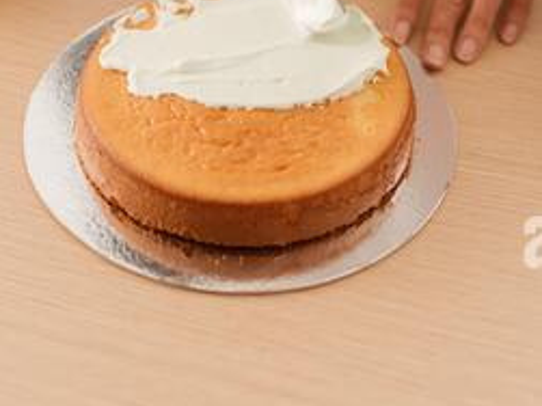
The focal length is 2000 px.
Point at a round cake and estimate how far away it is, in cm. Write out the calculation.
Position in the image: (245, 130)
Edge pixels: (76, 117), (409, 134)
Size in pixels = √((409 − 76)² + (134 − 117)²) = 333 px
Actual size ≈ 19.6 cm
Distance from the camera = focal length × actual size ÷ size in pixels = 2000 × 19.6 ÷ 333 = 117.7 cm
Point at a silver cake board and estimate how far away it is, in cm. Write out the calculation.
Position in the image: (227, 262)
Edge pixels: (33, 180), (430, 214)
Size in pixels = √((430 − 33)² + (214 − 180)²) = 398 px
Actual size ≈ 23.4 cm
Distance from the camera = focal length × actual size ÷ size in pixels = 2000 × 23.4 ÷ 398 = 117.6 cm
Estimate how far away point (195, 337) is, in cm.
111.5
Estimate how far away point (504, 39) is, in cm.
131.1
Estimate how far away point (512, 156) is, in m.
1.223
